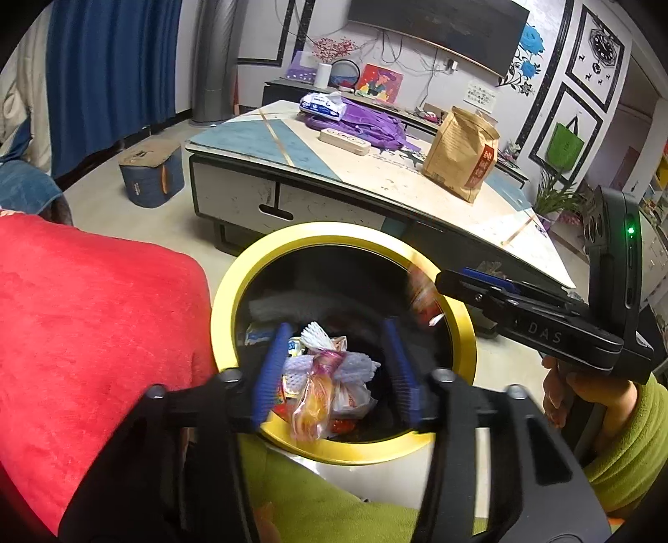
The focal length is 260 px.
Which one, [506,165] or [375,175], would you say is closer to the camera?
[375,175]

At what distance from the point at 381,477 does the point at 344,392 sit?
0.379 m

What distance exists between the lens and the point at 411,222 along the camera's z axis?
0.598 meters

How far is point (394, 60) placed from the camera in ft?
4.626

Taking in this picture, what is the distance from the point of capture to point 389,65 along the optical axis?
1.444 metres

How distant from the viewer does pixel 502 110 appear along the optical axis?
54.41 inches

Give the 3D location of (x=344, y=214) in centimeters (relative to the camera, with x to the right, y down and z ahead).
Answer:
(2.7, -13.1, 63.9)

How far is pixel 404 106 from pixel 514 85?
3.087ft

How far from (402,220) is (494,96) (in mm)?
1726

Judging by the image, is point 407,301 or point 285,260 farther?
point 407,301

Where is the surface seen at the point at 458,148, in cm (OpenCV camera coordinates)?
(34.6, -32.5, 59.9)

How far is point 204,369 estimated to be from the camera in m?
0.171

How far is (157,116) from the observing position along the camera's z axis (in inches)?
54.15

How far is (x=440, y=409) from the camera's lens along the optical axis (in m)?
0.063

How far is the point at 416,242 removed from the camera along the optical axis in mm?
636

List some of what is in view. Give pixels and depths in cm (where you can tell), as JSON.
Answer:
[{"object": "red cushion", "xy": [92, 317]}, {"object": "blurred purple snack packet", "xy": [317, 393]}, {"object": "table", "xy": [375, 179], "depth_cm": 62.6}]

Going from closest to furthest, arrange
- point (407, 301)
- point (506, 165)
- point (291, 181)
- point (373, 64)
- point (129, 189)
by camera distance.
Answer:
1. point (407, 301)
2. point (291, 181)
3. point (129, 189)
4. point (506, 165)
5. point (373, 64)

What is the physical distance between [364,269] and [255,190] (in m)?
0.454
